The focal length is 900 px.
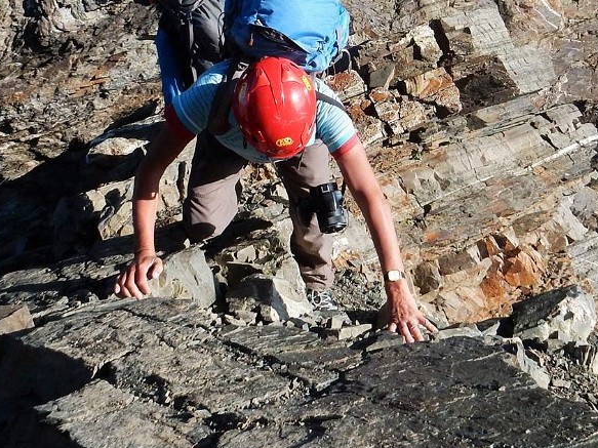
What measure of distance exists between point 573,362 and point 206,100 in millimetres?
3402

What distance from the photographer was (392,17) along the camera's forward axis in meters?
10.5

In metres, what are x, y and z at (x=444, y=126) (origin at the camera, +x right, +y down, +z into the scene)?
(1.68, -1.13, 10.31)

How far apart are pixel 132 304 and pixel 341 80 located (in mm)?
4485

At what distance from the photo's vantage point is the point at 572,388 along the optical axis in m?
6.63

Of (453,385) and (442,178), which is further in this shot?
(442,178)

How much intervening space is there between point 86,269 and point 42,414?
80.6 inches

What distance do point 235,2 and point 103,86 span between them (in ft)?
14.9

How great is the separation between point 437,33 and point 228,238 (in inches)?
169

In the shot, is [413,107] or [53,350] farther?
[413,107]

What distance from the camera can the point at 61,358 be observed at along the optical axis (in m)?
5.82

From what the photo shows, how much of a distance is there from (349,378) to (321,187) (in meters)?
1.80

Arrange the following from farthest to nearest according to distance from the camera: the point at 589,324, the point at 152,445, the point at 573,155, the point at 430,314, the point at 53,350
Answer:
the point at 573,155 > the point at 430,314 > the point at 589,324 > the point at 53,350 > the point at 152,445

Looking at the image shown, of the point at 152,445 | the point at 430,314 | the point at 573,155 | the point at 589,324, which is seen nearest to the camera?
the point at 152,445

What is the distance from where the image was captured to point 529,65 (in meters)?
10.8

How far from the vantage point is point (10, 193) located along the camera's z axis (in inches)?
422

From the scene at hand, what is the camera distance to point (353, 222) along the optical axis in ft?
29.9

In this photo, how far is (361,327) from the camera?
240 inches

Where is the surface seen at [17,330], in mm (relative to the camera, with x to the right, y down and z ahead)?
(-1989, 746, 6448)

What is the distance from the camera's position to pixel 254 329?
241 inches

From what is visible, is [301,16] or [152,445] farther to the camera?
[301,16]

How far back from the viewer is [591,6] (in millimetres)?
11698

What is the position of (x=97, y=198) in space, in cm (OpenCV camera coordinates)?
(-184, -24, 822)
